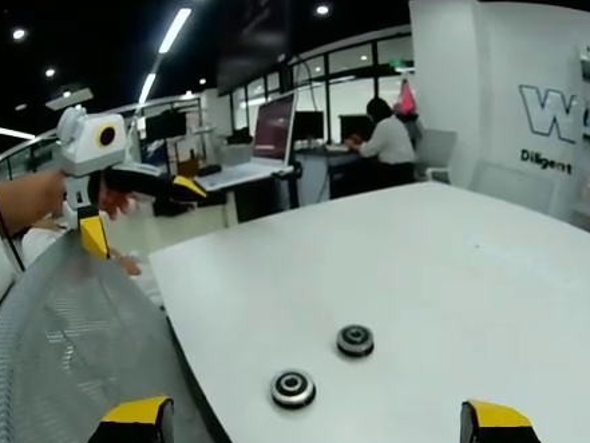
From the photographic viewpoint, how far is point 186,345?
0.318 m

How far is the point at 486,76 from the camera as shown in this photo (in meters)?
1.787

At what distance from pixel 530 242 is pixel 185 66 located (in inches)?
192.76

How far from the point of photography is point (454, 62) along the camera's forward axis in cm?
192.2

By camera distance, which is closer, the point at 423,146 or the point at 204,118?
the point at 423,146

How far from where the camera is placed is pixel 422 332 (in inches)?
12.17

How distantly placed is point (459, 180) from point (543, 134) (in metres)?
0.902

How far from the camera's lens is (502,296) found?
0.357 metres

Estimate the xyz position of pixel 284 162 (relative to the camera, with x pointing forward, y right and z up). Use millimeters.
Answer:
(827, -33, 175)

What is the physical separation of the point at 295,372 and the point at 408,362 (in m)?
0.129

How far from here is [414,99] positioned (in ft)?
7.599

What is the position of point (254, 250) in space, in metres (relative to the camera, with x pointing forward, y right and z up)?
(0.572, -0.082, -0.059)

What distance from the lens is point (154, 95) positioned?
453.8 centimetres

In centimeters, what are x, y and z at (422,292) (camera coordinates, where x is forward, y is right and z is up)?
(39.5, 19.5, -10.6)

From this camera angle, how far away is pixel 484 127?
1.920m

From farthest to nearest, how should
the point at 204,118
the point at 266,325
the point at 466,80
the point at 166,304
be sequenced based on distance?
the point at 204,118 > the point at 466,80 > the point at 166,304 > the point at 266,325

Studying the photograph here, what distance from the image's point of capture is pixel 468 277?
42.1 cm

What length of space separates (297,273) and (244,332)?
0.527 feet

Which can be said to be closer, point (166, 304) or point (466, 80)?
point (166, 304)

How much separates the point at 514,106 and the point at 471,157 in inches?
25.23

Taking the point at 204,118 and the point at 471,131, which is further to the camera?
the point at 204,118

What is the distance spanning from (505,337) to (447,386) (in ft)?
0.423

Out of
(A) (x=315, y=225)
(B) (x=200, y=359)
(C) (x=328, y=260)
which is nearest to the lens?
(B) (x=200, y=359)
